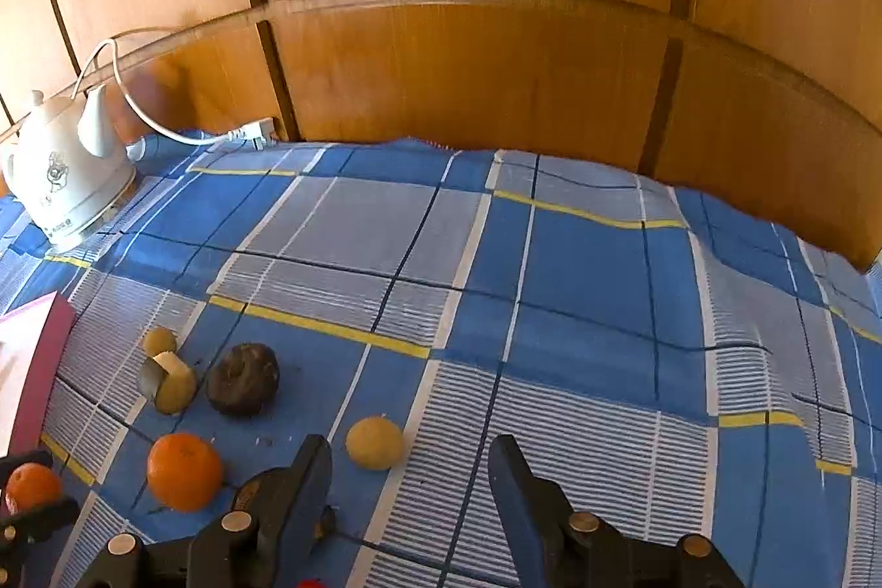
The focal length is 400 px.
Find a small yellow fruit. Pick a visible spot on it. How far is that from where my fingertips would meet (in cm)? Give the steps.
Where the fingertips would meet: pixel (412, 447), depth: about 12.9 cm
Small yellow fruit: pixel (375, 439), depth: about 18.2 cm
Forward = object depth - fingertip depth = 18.2 - 12.9 = 5.3 cm
Right of the fingertips: about -1.6 cm
Down from the fingertips: about 1.1 cm
Distance = sqrt(forward^2 + right^2 + down^2) = sqrt(5.3^2 + (-1.6)^2 + 1.1^2) = 5.6 cm
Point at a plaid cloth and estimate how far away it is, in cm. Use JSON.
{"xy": [699, 370], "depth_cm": 19.9}
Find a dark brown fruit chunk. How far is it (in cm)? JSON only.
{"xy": [245, 380], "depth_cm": 20.1}
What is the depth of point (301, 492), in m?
0.091
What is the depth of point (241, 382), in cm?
20.0
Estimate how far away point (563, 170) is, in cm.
32.0
